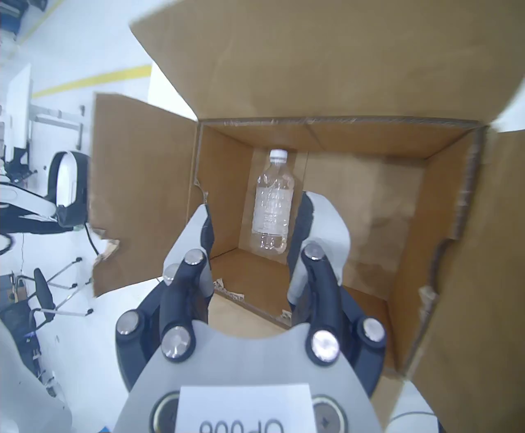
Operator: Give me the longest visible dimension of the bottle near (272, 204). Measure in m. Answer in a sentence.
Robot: It's about 0.179m long.
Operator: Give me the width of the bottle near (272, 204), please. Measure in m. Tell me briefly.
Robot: Something like 0.065m.
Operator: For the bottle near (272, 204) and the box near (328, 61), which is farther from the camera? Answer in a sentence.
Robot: The bottle is farther.
